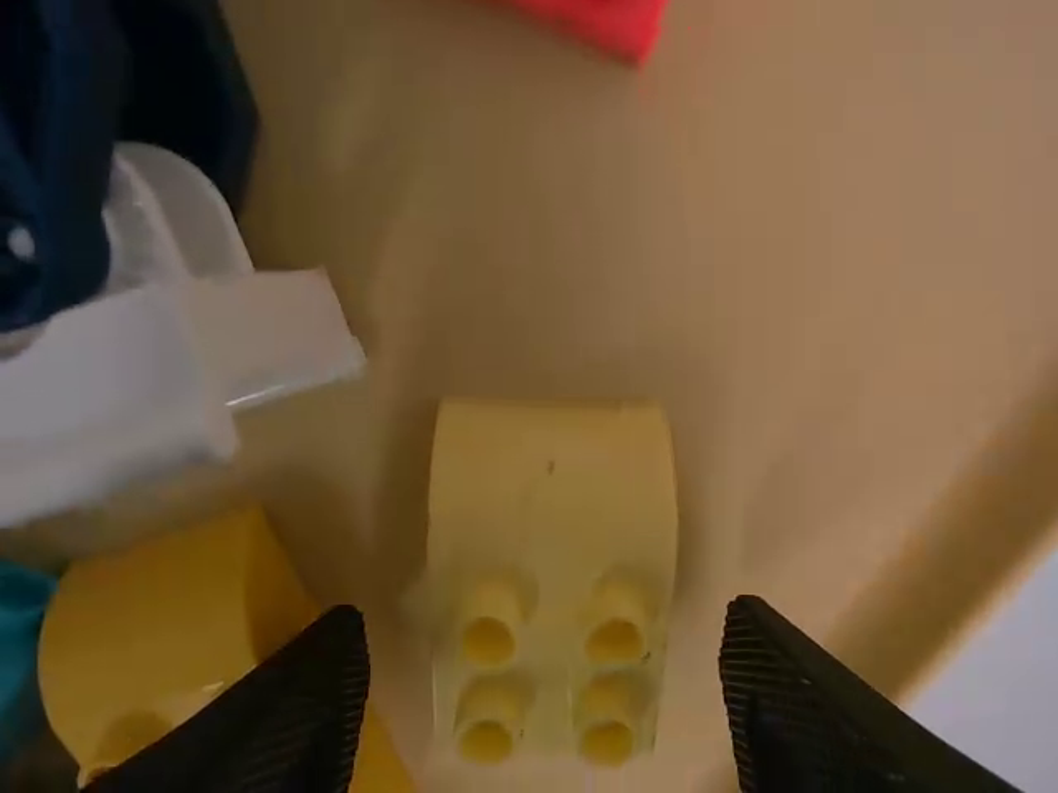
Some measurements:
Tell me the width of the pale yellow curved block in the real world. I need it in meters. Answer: 0.033
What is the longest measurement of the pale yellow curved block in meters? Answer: 0.049
